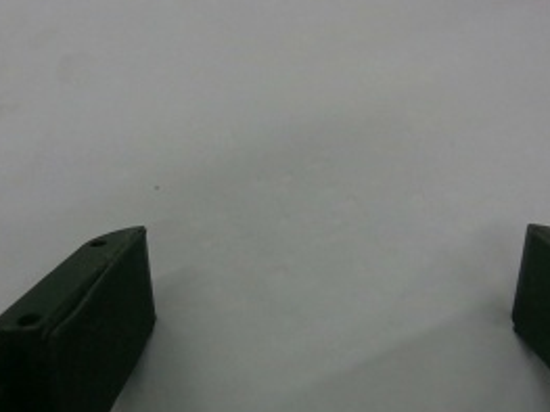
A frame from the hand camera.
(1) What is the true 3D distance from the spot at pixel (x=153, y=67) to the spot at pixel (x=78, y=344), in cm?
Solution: I get 11.1 centimeters.
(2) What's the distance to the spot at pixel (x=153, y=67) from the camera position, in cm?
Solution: Approximately 15.5 centimeters.
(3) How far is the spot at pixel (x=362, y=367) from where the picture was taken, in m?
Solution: About 0.105 meters from the camera.
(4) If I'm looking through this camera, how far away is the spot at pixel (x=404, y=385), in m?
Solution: About 0.103 meters from the camera.
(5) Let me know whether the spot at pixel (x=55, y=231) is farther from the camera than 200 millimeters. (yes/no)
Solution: No
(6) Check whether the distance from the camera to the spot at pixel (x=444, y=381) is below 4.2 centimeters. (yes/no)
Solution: No
